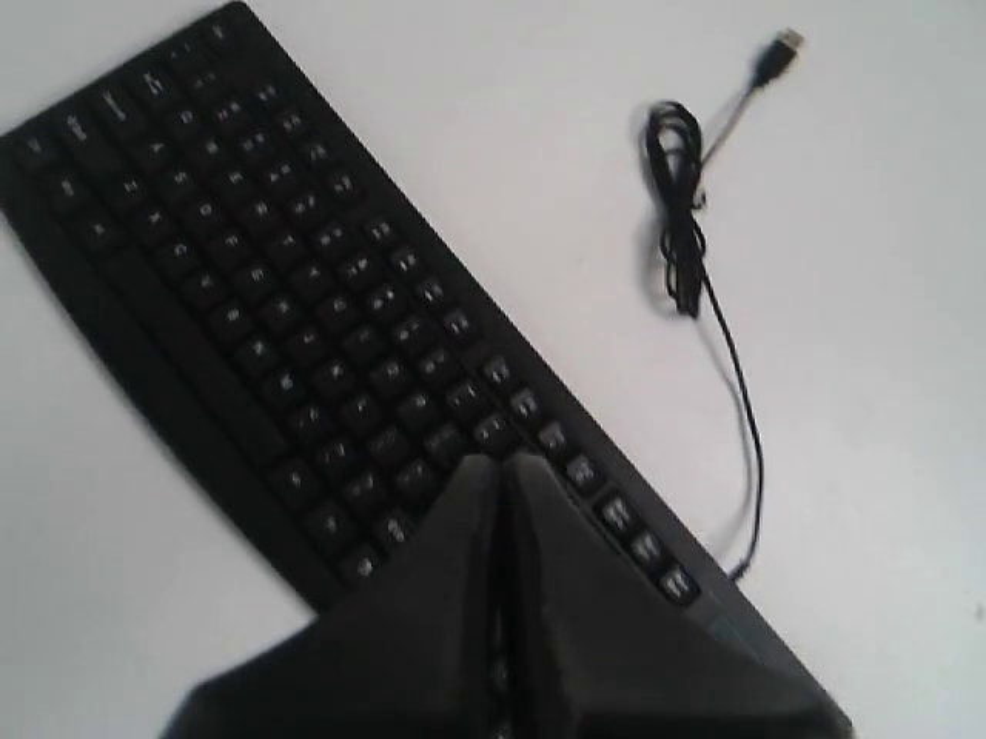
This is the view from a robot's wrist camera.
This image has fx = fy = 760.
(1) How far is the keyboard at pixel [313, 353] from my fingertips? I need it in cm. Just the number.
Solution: 22.8
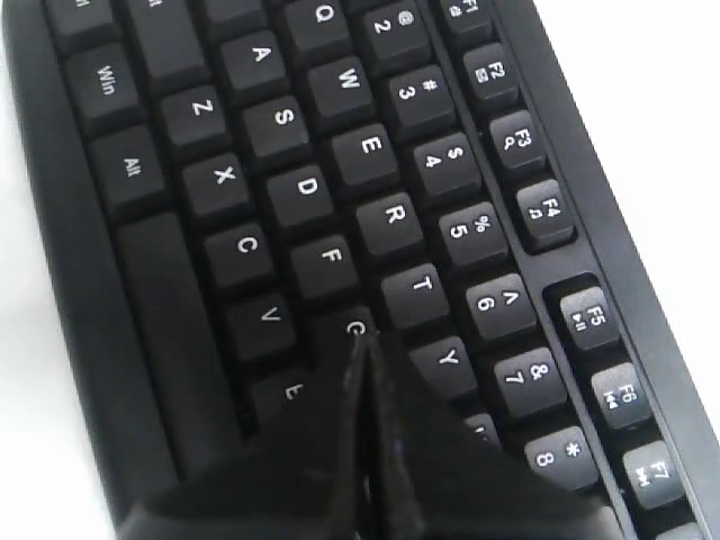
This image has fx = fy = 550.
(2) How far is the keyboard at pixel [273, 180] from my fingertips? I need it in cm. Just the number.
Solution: 6.1
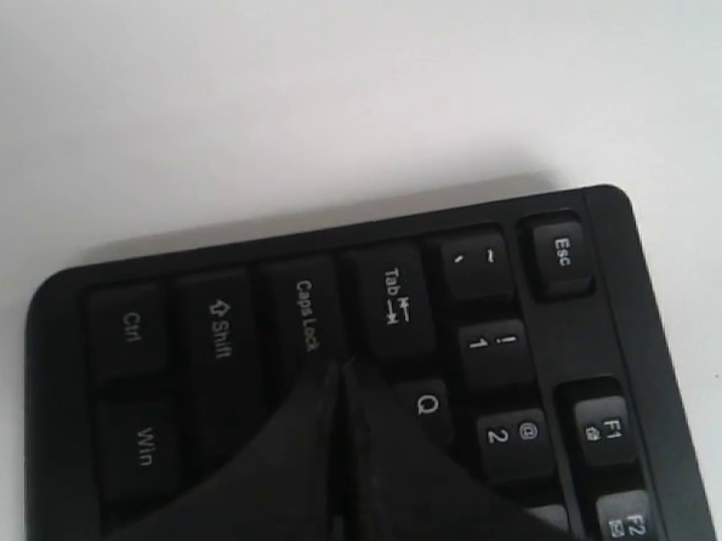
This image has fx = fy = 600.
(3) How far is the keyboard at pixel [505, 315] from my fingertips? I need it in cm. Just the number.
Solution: 4.5
